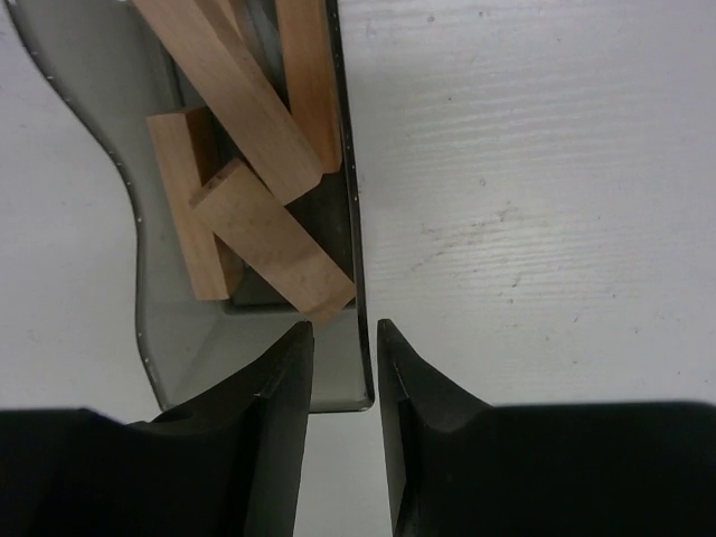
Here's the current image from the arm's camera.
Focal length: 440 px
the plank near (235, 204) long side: 74 mm.
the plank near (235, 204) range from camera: 161 mm.
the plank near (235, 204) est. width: 25 mm.
